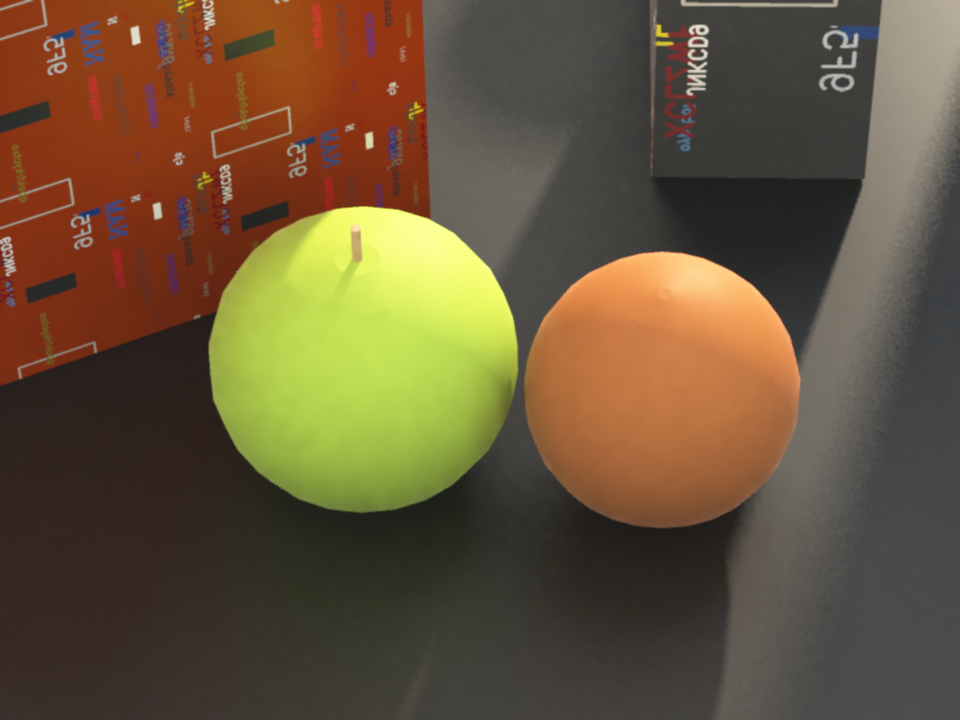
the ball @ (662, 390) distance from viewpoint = 75 cm.
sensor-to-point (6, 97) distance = 76 cm.
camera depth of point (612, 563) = 79 cm.
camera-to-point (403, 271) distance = 76 cm.
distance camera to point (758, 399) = 75 cm.
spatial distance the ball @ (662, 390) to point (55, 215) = 16 cm.
